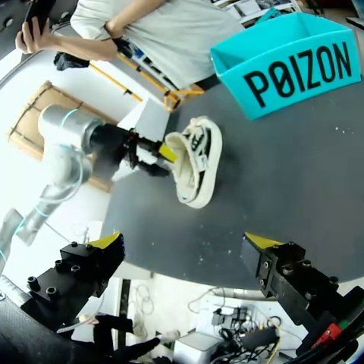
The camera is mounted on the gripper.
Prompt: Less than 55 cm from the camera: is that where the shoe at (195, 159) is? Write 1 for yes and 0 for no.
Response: 1

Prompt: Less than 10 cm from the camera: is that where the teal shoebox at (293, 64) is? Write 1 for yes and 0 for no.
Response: 0

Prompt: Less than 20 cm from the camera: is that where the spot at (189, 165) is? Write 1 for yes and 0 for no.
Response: 0

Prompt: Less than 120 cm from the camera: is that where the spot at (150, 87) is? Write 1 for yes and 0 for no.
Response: 0

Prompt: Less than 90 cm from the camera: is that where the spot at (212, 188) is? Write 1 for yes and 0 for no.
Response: 1

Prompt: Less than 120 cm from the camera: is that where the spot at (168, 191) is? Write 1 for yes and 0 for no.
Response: 1

